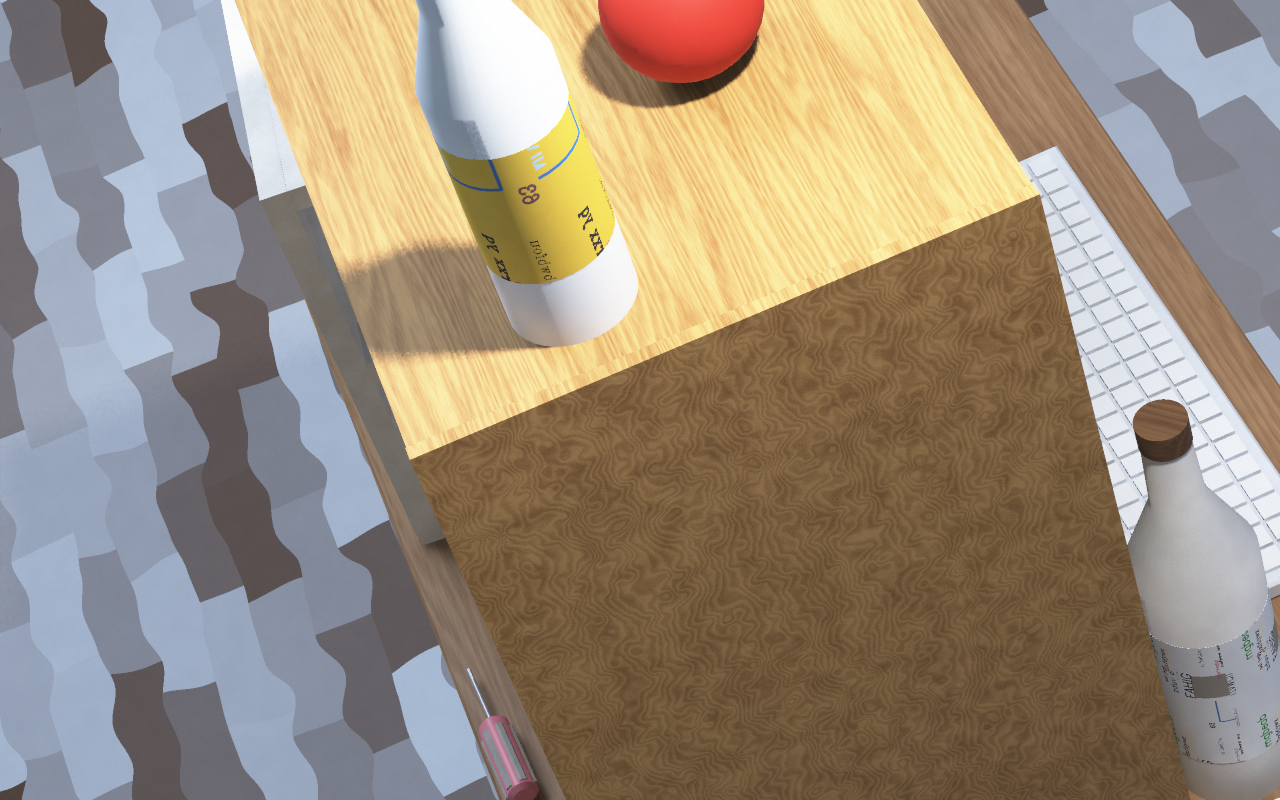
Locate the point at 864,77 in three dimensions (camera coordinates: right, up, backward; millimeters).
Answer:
(102, 147, -1626)

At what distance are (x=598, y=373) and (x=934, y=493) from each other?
196 millimetres

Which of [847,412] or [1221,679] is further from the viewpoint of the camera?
[1221,679]

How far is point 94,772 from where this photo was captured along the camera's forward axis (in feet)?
11.86

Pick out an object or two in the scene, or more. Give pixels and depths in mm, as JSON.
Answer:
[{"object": "bottle", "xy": [1206, 617], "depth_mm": 1981}]

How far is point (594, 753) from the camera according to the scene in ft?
5.57

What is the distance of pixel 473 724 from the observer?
229.9 centimetres

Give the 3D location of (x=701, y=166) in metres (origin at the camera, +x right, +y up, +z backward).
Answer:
(0.028, 0.105, -1.614)

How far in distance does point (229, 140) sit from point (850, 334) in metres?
2.74

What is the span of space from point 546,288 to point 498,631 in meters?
0.18

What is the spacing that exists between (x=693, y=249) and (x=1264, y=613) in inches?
22.53

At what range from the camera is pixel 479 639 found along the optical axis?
2347mm

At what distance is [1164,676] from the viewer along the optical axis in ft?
6.69

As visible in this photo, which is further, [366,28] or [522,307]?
[366,28]

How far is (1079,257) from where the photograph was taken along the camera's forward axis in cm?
241.6

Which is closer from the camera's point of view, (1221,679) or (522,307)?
(522,307)

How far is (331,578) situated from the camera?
371.2 cm

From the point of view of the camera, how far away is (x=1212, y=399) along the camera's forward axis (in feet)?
7.55
